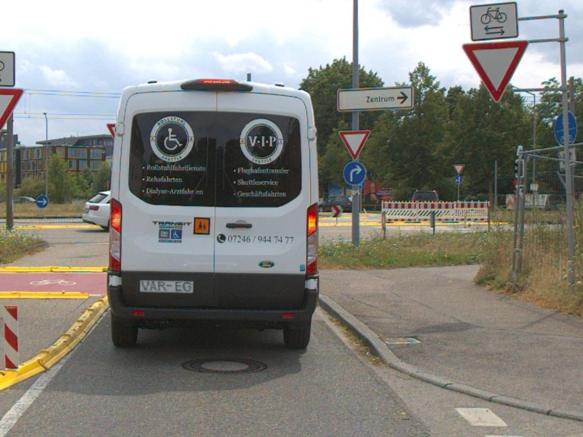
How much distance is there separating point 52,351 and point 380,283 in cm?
838

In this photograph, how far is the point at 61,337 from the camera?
9511 millimetres

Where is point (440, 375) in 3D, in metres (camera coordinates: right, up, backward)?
(1.27, -1.27, -7.84)

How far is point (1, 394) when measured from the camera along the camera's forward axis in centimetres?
681

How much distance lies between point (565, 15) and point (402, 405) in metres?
6.80

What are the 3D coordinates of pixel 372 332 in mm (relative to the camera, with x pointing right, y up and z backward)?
(860, -1161, -9810)

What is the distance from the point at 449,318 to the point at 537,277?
2848 mm

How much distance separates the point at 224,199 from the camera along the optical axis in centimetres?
801

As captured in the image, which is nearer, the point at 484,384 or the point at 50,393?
the point at 50,393

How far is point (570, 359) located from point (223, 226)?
3.29 meters

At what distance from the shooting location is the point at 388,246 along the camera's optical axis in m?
24.4

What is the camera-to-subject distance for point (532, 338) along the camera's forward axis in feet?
30.3

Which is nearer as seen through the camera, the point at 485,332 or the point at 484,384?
the point at 484,384

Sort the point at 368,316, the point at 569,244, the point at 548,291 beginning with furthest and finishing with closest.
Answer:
the point at 569,244, the point at 548,291, the point at 368,316

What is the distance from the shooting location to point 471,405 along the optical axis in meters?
6.90

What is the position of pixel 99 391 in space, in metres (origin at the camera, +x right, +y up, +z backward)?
(-1.49, -1.28, -7.02)

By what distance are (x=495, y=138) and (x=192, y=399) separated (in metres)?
72.4

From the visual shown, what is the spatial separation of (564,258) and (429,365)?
5.43 metres

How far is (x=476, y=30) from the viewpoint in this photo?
39.1 feet

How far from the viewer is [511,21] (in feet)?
38.7

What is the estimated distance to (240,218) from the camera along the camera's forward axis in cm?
810

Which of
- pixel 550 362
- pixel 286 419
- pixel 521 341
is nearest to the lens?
pixel 286 419

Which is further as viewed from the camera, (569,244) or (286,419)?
(569,244)
